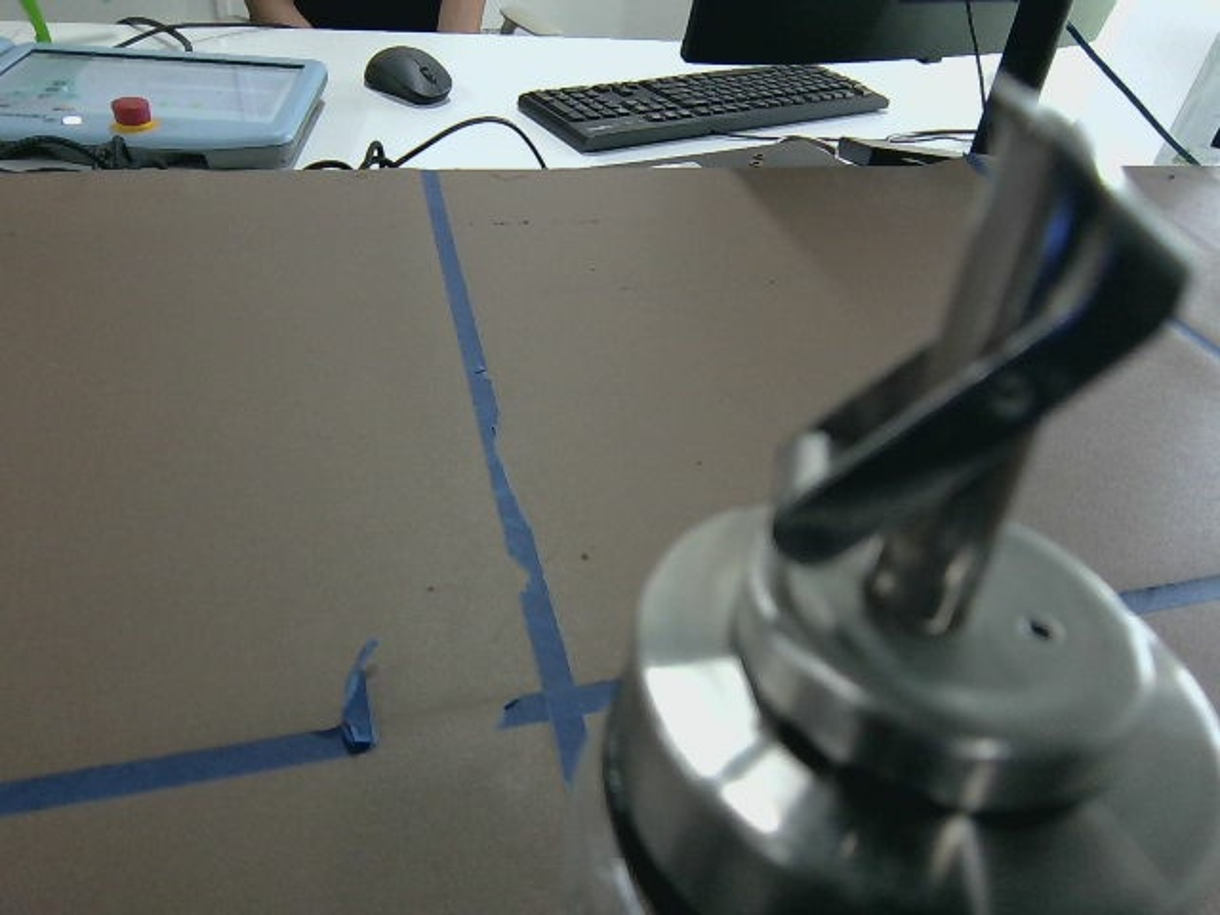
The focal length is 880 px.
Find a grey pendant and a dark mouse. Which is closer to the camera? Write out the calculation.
Grey pendant: at (162, 96), depth ≈ 80.4 cm
Dark mouse: at (410, 73), depth ≈ 94.5 cm
Compare the depths: 80.4 < 94.5
Closer to the camera: grey pendant
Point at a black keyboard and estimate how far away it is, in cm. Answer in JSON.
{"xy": [710, 100], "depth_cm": 98.6}
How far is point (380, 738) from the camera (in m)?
0.252
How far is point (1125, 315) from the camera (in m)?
0.107
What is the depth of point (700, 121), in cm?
93.8
